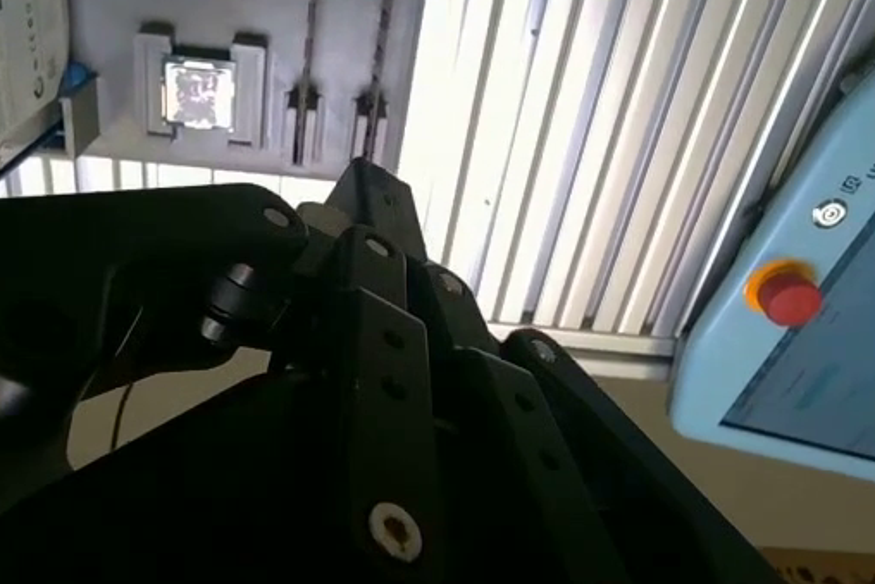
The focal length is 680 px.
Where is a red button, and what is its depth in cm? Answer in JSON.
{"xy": [791, 300], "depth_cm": 36.6}
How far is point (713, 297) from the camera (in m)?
0.401
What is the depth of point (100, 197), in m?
0.096
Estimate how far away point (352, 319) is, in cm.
9.2
